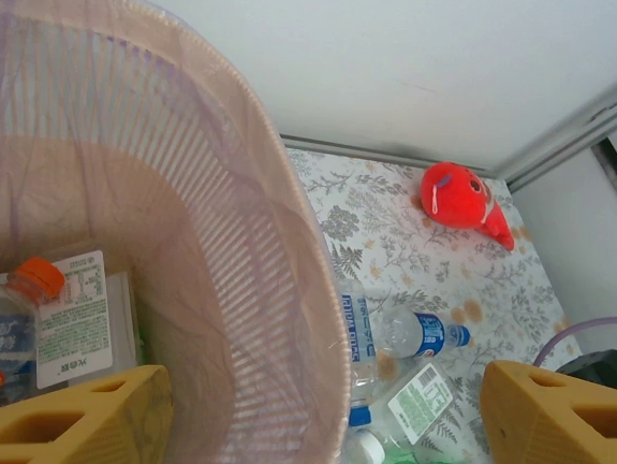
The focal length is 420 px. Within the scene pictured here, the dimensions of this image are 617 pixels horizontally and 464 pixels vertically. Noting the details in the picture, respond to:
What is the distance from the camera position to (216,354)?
0.267 metres

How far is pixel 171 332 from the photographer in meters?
0.329

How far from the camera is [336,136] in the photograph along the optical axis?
72.5cm

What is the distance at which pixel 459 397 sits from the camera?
58.1cm

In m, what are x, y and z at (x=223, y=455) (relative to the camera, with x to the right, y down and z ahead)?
(-0.043, 0.115, 0.218)

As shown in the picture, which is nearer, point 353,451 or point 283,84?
point 353,451

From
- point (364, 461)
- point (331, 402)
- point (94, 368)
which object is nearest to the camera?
point (331, 402)

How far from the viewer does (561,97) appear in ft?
2.531

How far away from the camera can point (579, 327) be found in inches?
30.80

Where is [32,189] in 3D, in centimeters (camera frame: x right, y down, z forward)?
(-18.9, -2.9, 29.1)

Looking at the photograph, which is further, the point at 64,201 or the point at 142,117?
the point at 64,201

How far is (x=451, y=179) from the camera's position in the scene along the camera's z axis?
662 millimetres

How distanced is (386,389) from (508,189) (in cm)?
59.2

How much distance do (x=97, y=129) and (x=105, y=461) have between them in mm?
233

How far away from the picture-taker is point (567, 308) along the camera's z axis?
35.93 inches

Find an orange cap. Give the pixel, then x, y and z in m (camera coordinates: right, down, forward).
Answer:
(32, 278), at (-0.191, 0.032, 0.295)

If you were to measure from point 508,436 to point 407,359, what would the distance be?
49.8 cm

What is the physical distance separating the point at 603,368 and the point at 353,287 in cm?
29.2
